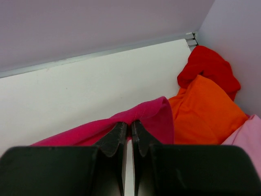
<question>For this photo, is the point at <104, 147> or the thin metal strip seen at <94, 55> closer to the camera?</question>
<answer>point at <104, 147></answer>
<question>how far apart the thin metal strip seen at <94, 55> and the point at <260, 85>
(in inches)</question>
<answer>19.4</answer>
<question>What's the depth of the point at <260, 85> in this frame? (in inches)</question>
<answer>15.9</answer>
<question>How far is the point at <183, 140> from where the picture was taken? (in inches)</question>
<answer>15.1</answer>
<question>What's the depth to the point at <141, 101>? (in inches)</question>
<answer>19.5</answer>
